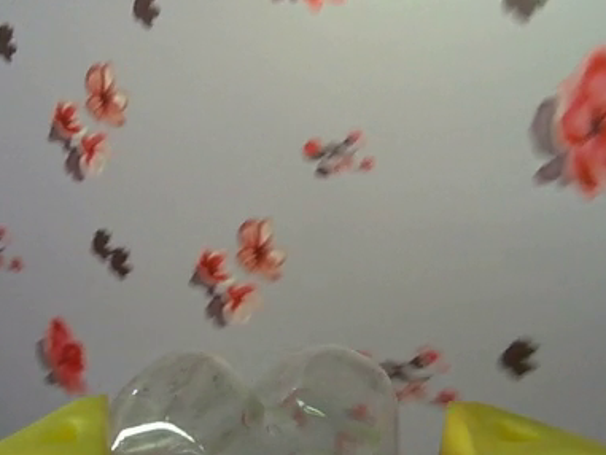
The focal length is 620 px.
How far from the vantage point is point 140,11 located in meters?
0.618

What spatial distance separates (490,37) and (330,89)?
148 millimetres

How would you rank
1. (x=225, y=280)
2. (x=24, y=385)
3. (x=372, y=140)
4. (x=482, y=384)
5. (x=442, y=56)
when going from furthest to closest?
(x=24, y=385)
(x=225, y=280)
(x=482, y=384)
(x=372, y=140)
(x=442, y=56)

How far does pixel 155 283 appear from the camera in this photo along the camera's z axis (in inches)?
29.03

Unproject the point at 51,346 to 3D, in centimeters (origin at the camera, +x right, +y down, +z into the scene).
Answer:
(-34.5, 16.2, 84.4)

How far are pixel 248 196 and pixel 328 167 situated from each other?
0.316ft

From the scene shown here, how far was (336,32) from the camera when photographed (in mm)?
553

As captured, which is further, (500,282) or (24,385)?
(24,385)

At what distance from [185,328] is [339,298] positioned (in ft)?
0.681

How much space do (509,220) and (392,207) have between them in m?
0.106

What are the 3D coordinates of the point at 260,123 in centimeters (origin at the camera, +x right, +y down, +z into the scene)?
(-4.3, -10.4, 61.3)

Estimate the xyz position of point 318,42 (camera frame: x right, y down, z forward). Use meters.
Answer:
(0.014, -0.170, 0.561)

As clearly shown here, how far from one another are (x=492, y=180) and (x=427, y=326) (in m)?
0.164

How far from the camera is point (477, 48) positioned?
51.3cm

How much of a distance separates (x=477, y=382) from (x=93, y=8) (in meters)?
0.550

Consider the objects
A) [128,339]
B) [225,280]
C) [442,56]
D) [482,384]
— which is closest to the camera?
[442,56]

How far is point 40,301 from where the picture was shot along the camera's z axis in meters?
0.823

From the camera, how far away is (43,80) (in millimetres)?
694

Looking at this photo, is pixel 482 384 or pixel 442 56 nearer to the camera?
pixel 442 56

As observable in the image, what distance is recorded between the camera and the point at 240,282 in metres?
0.690

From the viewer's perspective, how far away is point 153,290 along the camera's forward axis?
74.2 cm

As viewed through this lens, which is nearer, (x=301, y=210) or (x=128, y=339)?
(x=301, y=210)

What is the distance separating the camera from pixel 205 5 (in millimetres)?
589
